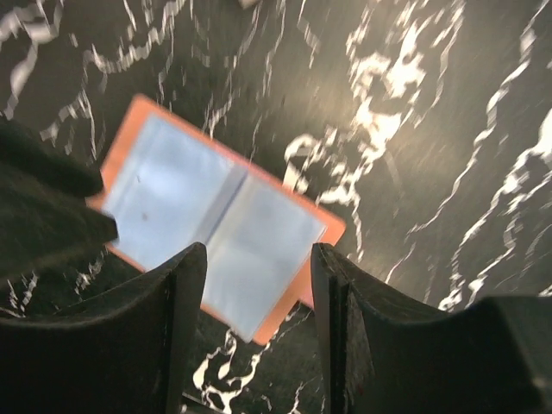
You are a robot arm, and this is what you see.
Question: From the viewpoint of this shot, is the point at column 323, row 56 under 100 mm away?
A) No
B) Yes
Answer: A)

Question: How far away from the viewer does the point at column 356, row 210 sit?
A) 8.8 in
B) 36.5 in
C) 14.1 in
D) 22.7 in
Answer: A)

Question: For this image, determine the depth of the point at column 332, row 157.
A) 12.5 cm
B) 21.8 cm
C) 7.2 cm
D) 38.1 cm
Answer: B)

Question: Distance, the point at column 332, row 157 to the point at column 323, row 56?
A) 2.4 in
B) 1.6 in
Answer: A)

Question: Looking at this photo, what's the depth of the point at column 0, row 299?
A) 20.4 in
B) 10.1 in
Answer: B)

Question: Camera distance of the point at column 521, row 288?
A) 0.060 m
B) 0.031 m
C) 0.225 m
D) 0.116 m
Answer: C)

